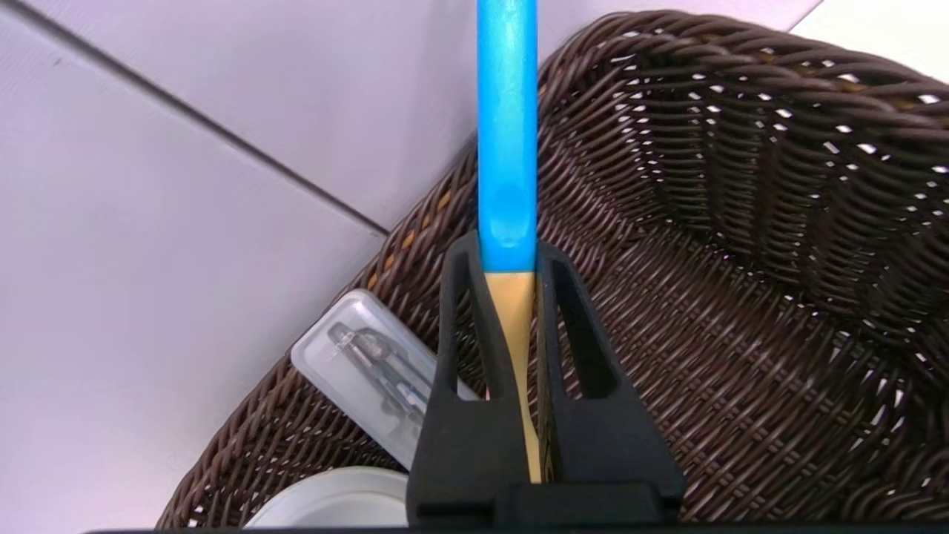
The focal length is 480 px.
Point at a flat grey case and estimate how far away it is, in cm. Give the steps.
Pixel: (364, 360)
Endpoints: (345, 413), (415, 337)
Size in the image = √((415 - 345)² + (413 - 337)²) = 103 px
Actual size ≈ 3.7 cm
Depth = focal length × actual size / size in the image = 480 × 3.7 / 103 = 17.2 cm
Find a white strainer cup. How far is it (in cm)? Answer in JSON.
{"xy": [334, 504], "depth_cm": 20.4}
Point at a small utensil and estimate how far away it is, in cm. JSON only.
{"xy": [506, 126], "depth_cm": 11.8}
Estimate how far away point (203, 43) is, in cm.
11.7
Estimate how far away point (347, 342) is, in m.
0.17
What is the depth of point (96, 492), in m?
0.22
